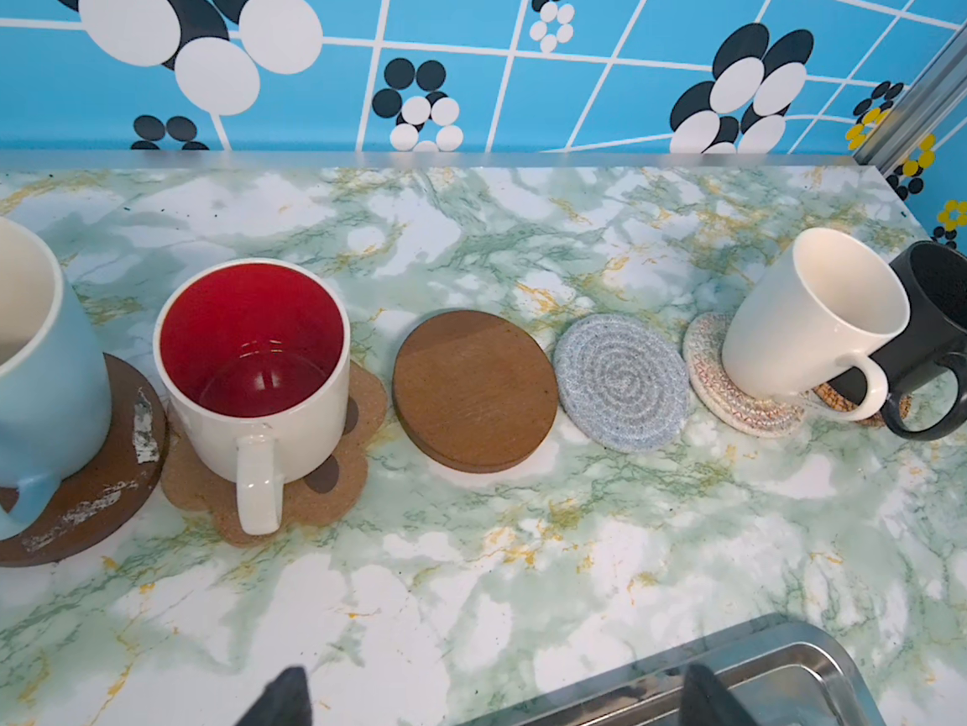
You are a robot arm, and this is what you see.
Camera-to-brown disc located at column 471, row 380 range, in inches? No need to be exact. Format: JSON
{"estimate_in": 15}
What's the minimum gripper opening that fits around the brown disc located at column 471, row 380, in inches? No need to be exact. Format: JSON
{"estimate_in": 4}
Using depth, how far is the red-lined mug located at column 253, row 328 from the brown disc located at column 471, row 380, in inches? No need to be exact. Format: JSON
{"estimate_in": 5}
